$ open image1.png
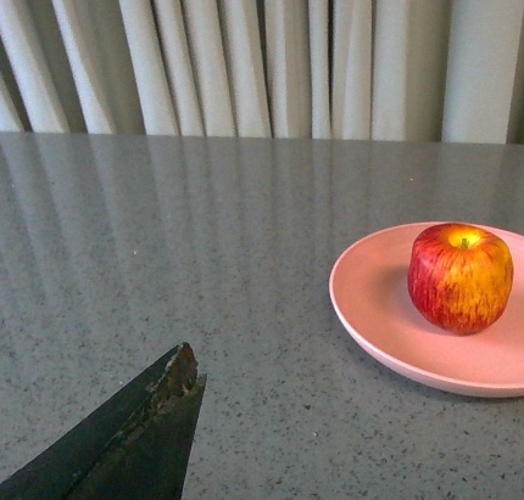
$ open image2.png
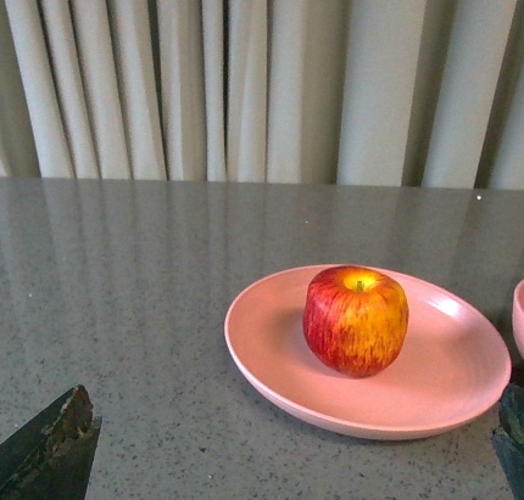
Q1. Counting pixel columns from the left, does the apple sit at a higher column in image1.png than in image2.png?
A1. yes

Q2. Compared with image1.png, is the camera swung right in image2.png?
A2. yes

